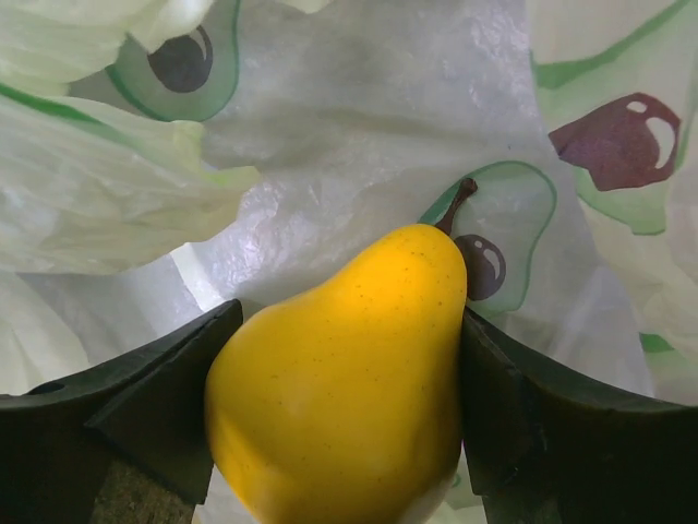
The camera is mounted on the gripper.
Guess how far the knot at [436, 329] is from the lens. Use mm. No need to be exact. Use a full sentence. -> This image doesn't seem to have a knot in it.
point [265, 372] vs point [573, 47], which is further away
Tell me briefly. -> The farther one is point [573, 47].
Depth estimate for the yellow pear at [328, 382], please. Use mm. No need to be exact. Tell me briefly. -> About 96 millimeters from the camera.
